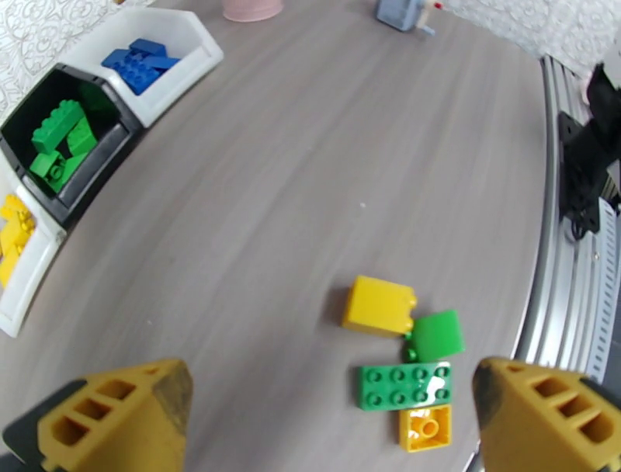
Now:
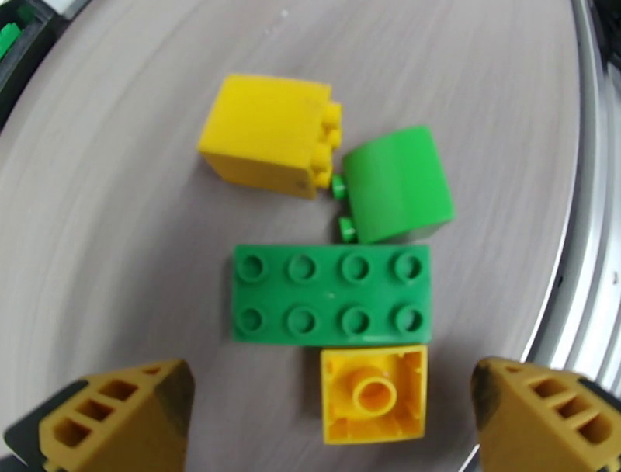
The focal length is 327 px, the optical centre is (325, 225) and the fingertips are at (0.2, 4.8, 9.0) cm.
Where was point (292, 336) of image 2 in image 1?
[395, 405]
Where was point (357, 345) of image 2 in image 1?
[422, 406]
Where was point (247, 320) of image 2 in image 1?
[373, 399]
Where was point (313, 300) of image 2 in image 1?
[403, 388]
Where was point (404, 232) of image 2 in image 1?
[440, 357]
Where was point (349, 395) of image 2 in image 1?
[418, 428]
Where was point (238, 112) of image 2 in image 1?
[368, 300]
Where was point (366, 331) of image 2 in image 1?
[426, 400]
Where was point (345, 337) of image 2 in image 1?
[417, 403]
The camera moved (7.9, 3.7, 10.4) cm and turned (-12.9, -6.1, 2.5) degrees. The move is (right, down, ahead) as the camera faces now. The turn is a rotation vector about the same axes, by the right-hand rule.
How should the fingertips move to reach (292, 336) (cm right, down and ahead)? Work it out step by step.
Same point in image 1: (395, 405)
Lens distortion: too large to triangulate
Depth ≈ 9.4 cm
Right of the camera ≈ -1.0 cm
Down from the camera ≈ 3.4 cm
Offset = (right, down, depth) - fingertips = (-1.0, 3.4, 9.4) - (0.2, 4.8, 9.0) = (-1.2, -1.4, 0.4) cm
Between the fingers? maybe
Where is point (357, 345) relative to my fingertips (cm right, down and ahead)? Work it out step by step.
Same point in image 1: (422, 406)
Lens distortion: too large to triangulate
Depth ≈ 9.3 cm
Right of the camera ≈ 1.0 cm
Down from the camera ≈ 3.6 cm
Offset = (right, down, depth) - fingertips = (1.0, 3.6, 9.3) - (0.2, 4.8, 9.0) = (0.8, -1.2, 0.3) cm
Between the fingers? maybe
